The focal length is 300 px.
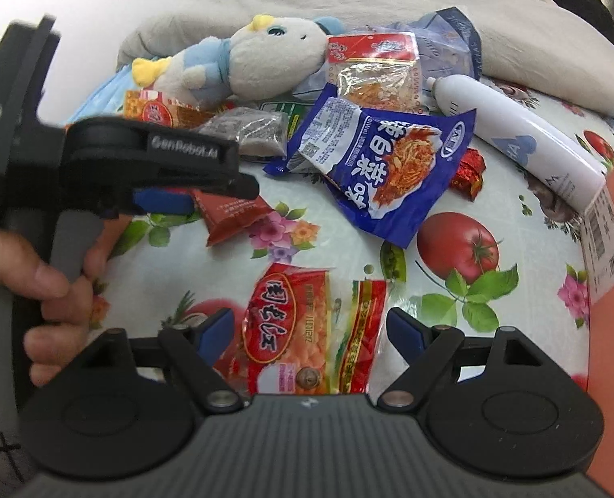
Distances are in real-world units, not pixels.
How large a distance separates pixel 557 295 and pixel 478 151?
153mm

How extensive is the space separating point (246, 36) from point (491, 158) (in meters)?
0.304

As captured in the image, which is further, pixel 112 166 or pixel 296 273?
pixel 296 273

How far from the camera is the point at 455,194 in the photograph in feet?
0.783

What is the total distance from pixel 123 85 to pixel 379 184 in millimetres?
598

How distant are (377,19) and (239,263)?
17.49 inches

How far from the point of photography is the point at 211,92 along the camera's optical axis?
0.310 metres

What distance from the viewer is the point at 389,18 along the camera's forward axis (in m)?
0.365

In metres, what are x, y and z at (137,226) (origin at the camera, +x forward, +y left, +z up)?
(0.249, 0.160, 0.020)

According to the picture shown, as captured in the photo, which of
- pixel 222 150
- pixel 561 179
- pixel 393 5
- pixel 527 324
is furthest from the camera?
pixel 393 5

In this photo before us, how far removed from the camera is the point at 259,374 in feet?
0.506

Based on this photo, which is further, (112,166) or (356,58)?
(356,58)

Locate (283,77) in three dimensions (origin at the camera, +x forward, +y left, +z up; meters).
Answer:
(0.291, 0.027, 0.189)

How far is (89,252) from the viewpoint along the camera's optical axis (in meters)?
0.130

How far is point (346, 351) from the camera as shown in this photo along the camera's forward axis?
0.157 meters

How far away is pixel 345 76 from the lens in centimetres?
28.6

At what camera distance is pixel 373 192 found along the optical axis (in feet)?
0.741

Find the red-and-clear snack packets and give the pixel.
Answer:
[306, 330]
